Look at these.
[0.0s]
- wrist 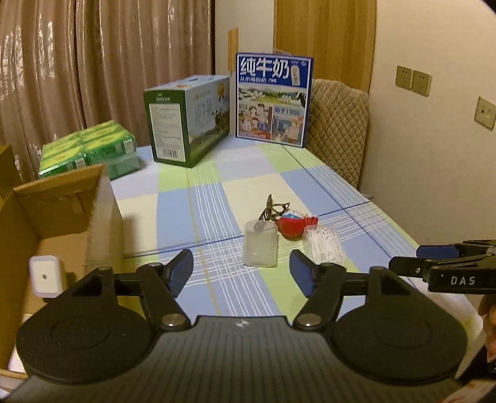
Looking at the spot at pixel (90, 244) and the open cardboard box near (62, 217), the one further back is the open cardboard box near (62, 217).
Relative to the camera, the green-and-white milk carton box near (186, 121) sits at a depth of 20 inches.
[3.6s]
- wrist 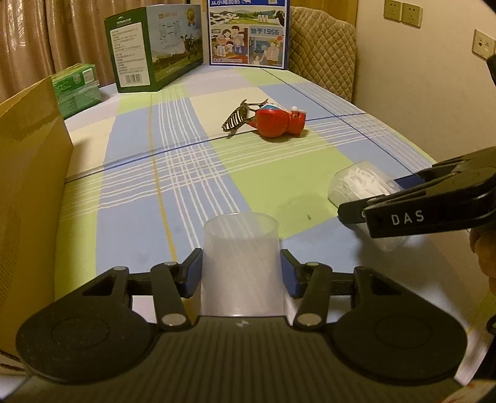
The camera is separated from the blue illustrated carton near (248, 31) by 20 inches.
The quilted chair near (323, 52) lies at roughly 26 inches from the camera.
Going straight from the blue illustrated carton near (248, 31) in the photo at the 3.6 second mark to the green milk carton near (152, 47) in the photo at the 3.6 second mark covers 11 inches.
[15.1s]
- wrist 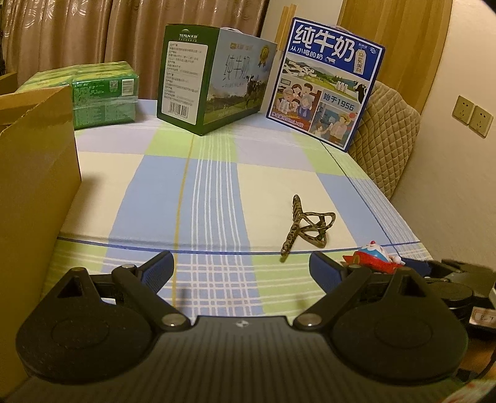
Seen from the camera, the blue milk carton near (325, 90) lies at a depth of 19 inches.
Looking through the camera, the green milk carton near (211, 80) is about 14 inches away.
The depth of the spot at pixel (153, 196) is 10 inches.
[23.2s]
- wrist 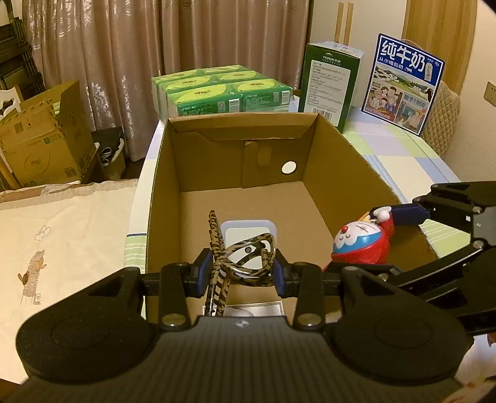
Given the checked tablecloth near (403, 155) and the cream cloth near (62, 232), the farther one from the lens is the cream cloth.
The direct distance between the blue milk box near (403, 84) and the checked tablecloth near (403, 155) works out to 10 inches.
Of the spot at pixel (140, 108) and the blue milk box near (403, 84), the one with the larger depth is the spot at pixel (140, 108).
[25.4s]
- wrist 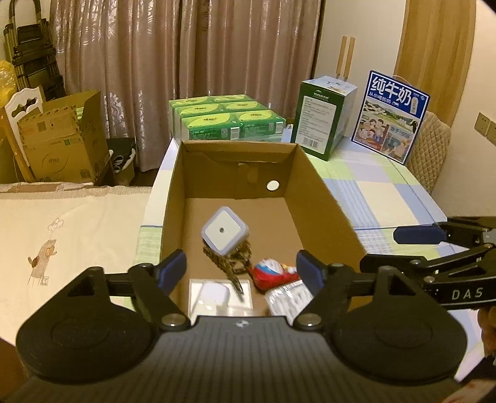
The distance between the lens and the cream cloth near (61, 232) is 26 inches.
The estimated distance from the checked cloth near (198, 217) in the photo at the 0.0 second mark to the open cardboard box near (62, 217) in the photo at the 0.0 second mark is 11 inches.
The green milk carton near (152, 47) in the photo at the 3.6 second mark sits 15 inches from the camera.
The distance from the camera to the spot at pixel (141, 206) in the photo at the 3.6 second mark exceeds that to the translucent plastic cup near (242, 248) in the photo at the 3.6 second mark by 3 inches.
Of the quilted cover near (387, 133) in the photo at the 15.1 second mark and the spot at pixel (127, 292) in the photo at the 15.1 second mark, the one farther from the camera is the quilted cover near (387, 133) in the photo at the 15.1 second mark.
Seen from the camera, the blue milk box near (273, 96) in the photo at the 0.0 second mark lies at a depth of 25 inches.
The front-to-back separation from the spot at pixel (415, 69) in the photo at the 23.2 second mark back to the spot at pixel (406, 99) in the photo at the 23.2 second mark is 3 inches.
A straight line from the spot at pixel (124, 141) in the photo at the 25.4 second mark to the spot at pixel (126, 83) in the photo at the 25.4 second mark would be 17 inches long.
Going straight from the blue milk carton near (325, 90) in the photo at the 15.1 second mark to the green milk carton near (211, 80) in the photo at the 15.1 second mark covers 11 inches.
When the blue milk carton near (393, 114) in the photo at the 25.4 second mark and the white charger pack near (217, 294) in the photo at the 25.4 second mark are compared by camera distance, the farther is the blue milk carton.
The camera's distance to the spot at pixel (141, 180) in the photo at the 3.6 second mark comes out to 9 inches.
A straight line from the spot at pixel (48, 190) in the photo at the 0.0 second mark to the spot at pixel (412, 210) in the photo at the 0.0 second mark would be 46 inches long.
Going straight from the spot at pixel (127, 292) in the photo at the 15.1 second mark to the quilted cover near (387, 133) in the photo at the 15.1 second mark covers 32 inches.
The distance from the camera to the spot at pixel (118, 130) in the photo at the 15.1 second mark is 15 inches.
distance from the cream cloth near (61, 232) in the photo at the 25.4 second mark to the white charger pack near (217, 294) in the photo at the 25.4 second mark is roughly 29 inches
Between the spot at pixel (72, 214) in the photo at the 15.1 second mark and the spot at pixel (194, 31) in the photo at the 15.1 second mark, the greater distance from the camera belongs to the spot at pixel (194, 31) in the photo at the 15.1 second mark.
